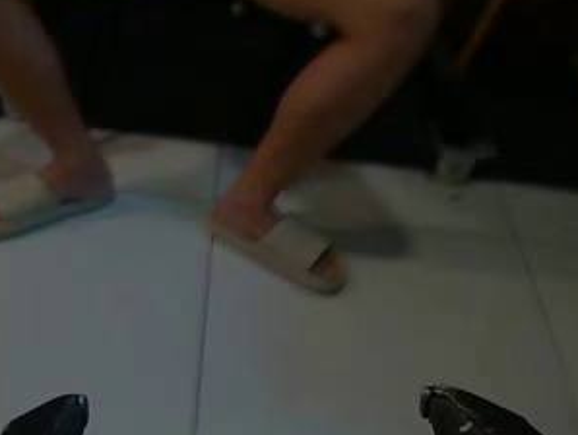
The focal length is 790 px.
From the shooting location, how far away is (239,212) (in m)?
1.20

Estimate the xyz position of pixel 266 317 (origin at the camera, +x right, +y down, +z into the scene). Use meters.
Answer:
(-0.033, 0.143, 1.126)

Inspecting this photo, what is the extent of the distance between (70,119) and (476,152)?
724 mm

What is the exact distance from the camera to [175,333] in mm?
1074

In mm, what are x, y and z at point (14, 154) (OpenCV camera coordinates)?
(-468, -109, 1320)

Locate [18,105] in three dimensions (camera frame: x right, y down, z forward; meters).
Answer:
(-0.386, -0.160, 1.112)

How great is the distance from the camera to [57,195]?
3.860 ft

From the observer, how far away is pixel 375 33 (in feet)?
3.37

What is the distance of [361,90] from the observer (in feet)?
3.50

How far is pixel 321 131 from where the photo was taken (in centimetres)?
110.4

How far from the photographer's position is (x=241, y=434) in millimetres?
962

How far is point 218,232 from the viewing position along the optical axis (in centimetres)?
122.7

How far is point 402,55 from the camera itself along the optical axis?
104.4cm
